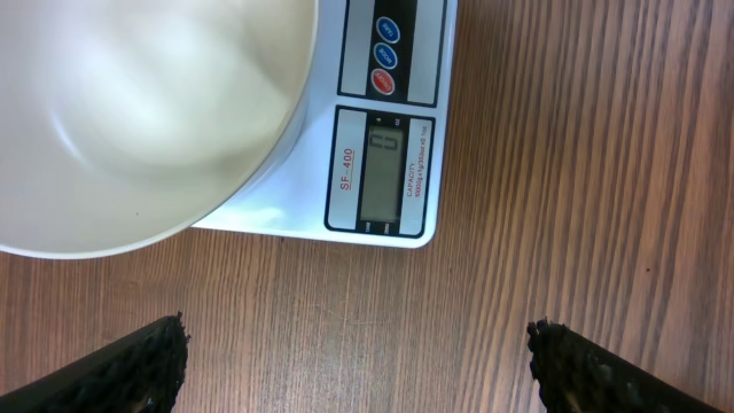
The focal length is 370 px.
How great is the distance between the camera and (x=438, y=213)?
224 mm

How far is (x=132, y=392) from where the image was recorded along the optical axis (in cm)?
7.7

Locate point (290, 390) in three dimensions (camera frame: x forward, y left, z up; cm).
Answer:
(22.6, 4.8, -11.2)

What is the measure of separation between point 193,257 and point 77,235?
93mm

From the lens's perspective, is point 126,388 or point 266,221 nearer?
point 126,388

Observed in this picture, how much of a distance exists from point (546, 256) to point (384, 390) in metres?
0.127

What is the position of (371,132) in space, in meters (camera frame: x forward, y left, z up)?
(0.202, -0.001, 0.041)

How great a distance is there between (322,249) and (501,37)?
16.6 cm

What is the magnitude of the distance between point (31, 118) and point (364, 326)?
196 mm

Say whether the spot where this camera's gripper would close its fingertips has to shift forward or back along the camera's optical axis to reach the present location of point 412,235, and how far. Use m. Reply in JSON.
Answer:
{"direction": "forward", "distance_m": 0.111}

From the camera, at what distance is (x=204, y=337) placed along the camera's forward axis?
0.226 meters

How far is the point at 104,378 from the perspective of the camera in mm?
67

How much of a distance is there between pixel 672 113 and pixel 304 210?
226 mm

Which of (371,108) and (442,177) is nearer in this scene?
(371,108)

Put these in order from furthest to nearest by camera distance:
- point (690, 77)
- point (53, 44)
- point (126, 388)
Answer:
1. point (690, 77)
2. point (53, 44)
3. point (126, 388)

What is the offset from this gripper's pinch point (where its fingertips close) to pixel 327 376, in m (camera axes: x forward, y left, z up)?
(0.131, 0.024, -0.069)

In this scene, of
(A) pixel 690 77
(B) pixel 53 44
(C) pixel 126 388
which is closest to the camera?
(C) pixel 126 388

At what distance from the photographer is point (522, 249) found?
224 mm

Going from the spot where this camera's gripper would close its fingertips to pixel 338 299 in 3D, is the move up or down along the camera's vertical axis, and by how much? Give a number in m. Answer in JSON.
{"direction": "down", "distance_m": 0.022}

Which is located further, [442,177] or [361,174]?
[442,177]

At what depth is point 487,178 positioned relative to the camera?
0.223 meters

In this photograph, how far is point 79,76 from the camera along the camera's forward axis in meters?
0.180

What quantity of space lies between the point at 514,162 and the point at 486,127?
26 millimetres

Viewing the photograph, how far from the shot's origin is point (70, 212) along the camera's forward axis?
14.8cm

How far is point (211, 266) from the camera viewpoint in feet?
0.739

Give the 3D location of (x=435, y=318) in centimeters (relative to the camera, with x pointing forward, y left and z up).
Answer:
(22.5, -4.0, -6.7)

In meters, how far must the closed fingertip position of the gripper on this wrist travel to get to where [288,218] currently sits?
0.118
